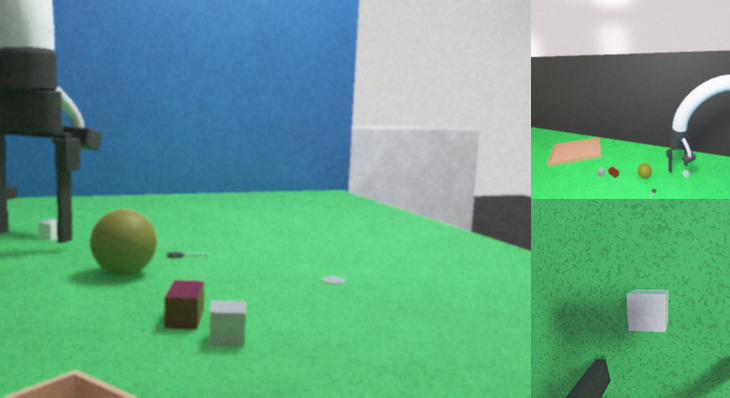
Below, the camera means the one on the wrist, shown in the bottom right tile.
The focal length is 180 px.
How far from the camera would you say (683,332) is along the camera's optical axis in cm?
11.0

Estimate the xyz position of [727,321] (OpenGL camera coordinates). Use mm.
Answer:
(62, -14, -100)

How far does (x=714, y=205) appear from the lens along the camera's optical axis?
3.56 inches

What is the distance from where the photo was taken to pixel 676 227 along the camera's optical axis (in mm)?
100

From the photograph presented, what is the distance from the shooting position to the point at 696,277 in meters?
0.10

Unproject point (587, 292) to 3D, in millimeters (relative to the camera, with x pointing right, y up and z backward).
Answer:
(-31, 5, -124)

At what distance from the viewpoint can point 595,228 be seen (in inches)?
4.53

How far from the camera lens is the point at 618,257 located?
114 millimetres

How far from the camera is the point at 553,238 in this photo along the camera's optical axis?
0.13m

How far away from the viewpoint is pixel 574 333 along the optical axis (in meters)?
0.14

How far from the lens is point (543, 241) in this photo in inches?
5.09

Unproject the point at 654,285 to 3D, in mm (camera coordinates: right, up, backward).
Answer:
(15, 8, -110)
